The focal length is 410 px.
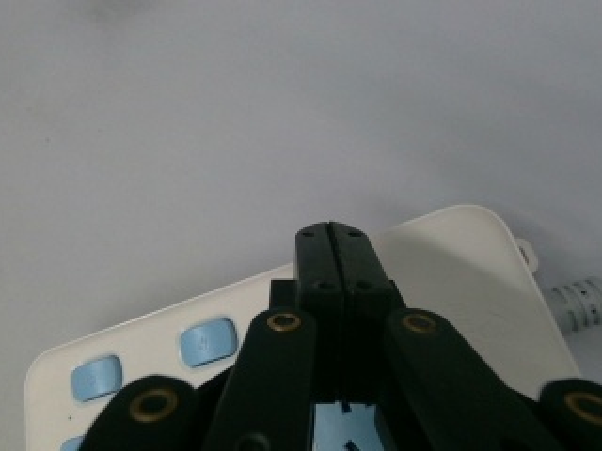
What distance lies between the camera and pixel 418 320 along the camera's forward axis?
72mm

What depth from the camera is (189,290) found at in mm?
160

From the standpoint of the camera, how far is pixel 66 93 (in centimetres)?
21.0

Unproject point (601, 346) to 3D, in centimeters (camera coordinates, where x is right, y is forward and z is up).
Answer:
(8.5, 11.8, -3.4)

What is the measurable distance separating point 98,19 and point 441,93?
18.7cm

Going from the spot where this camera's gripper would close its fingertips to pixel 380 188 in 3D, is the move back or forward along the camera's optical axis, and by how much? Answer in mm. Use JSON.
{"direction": "forward", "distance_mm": 36}

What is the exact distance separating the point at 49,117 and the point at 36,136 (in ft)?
0.04

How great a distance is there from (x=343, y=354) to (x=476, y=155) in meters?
0.10

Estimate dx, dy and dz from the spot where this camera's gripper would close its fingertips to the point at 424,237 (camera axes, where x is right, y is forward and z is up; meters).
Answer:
(0.029, 0.000, 0.005)

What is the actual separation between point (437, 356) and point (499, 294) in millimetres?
51

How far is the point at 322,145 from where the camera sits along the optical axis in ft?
0.53

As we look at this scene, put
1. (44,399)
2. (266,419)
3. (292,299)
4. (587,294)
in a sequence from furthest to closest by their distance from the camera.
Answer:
1. (44,399)
2. (587,294)
3. (292,299)
4. (266,419)

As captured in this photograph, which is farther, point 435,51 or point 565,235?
point 435,51

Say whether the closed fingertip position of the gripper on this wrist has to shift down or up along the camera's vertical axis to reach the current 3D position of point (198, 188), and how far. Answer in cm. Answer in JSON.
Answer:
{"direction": "up", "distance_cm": 2.4}

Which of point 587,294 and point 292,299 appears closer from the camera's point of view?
point 292,299

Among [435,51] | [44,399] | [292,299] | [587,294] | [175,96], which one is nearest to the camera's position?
[292,299]

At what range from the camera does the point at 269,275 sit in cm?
12.3

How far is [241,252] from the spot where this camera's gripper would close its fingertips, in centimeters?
5.3

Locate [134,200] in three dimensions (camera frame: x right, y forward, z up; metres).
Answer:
(-0.074, 0.179, 0.011)

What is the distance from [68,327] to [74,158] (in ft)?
0.27

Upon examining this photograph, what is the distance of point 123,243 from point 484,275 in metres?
0.14

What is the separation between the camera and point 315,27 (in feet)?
0.58

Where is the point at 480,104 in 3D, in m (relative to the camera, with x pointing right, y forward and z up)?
(0.063, 0.147, 0.043)

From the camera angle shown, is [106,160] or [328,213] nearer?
[328,213]

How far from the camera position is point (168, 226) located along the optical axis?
17.1 cm

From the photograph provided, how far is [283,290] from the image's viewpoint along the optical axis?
0.09 meters

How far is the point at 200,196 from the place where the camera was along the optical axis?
0.17 m
